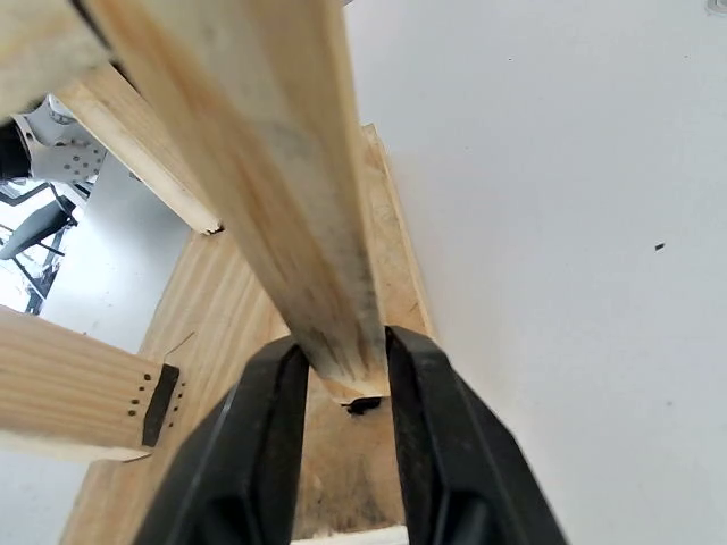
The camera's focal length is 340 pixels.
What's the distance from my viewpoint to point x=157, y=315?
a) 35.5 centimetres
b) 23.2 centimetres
b) 23.2 centimetres
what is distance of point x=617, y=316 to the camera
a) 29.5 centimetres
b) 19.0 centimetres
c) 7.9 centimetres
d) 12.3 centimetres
d) 12.3 centimetres
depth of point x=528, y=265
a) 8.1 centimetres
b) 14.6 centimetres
b) 14.6 centimetres
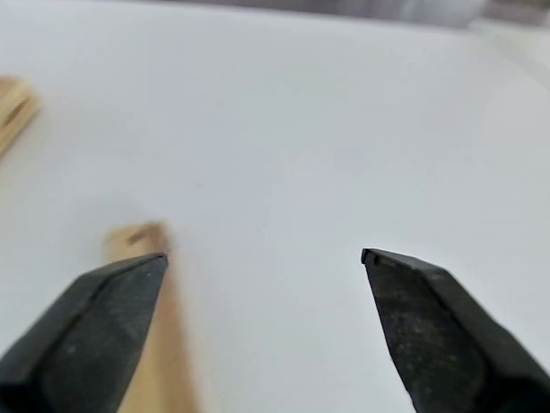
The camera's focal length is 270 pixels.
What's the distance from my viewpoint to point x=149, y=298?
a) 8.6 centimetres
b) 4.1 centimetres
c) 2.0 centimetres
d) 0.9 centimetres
a) 8.6 centimetres
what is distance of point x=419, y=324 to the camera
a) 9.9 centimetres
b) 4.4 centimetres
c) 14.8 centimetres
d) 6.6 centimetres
d) 6.6 centimetres
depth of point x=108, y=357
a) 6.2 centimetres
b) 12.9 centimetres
a) 6.2 centimetres
